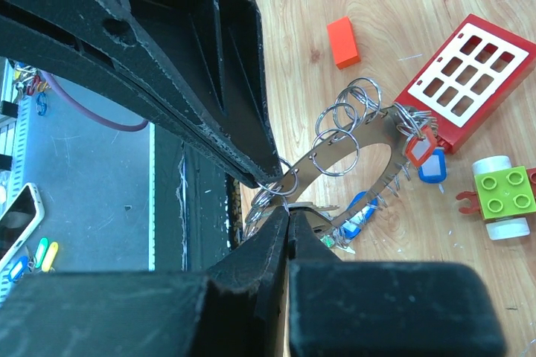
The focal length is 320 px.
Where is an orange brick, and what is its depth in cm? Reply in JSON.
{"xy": [340, 27], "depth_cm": 33.8}
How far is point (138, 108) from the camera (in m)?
0.12
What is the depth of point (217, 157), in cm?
13.1
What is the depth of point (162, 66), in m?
0.10
